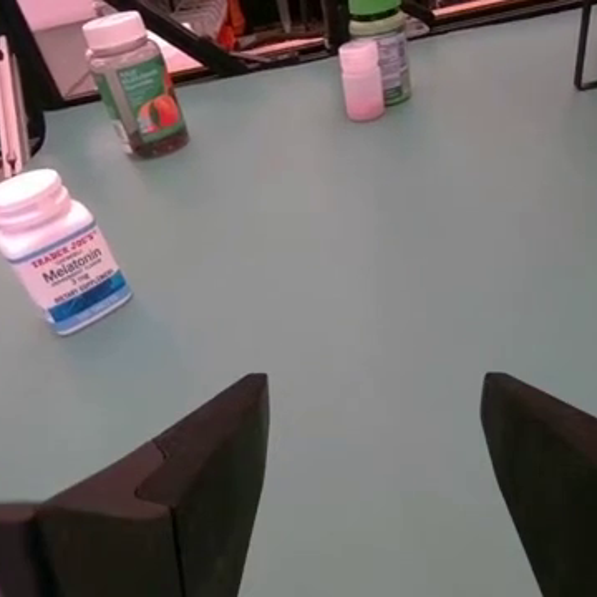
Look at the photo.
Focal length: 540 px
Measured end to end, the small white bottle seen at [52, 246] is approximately 8.7 centimetres.
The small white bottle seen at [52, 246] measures 4.8 centimetres across.
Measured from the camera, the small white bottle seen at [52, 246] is 28.1 centimetres away.
